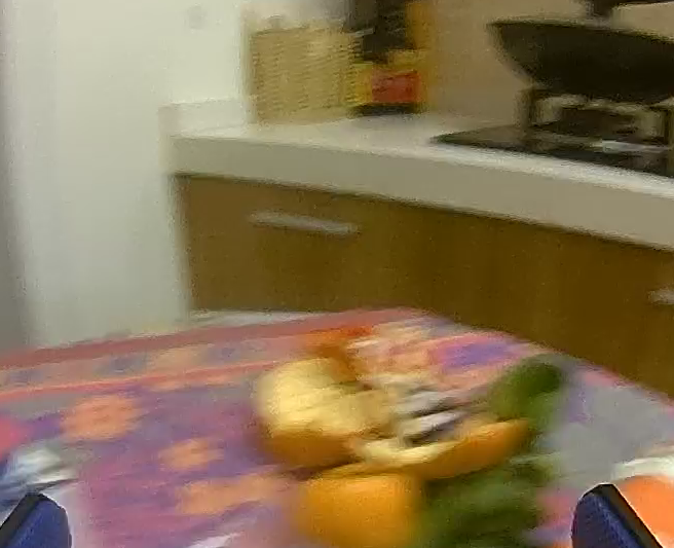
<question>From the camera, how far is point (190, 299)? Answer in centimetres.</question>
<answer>Roughly 90.5 cm.</answer>
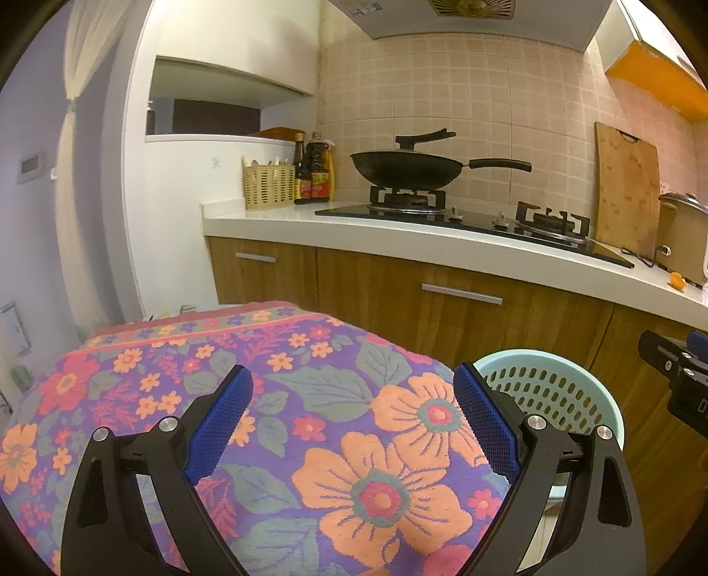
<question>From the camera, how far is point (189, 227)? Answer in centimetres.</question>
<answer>Roughly 64.5 cm.</answer>
